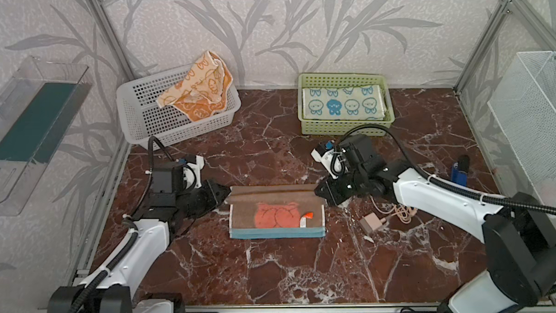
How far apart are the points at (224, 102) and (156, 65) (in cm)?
29.1
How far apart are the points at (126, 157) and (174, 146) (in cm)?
15.3
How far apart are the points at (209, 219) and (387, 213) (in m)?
0.49
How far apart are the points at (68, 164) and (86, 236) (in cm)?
21.2
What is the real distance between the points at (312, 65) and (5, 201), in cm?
93.4
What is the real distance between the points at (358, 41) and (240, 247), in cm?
74.8
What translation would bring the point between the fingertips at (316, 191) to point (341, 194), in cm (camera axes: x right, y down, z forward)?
5.0, -1.4, -9.5
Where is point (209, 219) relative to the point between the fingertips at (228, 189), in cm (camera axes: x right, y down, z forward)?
-6.2, 9.2, 5.1
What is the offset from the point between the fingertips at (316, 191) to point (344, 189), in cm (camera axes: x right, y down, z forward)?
5.5, -2.8, -10.9
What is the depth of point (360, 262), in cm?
85.8
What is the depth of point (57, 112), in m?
0.68
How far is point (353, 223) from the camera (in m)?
0.92
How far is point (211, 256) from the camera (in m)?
0.87
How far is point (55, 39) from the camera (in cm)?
85.8
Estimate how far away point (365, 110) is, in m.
1.11
